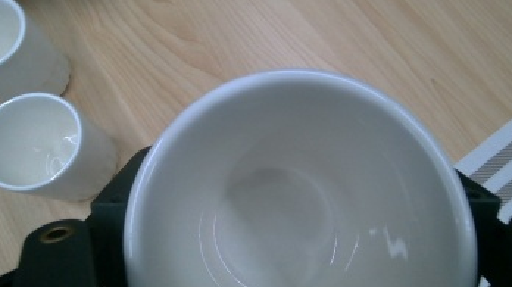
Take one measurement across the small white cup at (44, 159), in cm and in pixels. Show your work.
Physical size: about 6.1 cm
Edge pixels: (39, 195), (55, 96)
Apparent size = sqrt((55 - 39)^2 + (195 - 96)^2) = 100 px
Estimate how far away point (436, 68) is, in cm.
29.8
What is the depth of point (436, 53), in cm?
30.3
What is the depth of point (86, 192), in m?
0.23
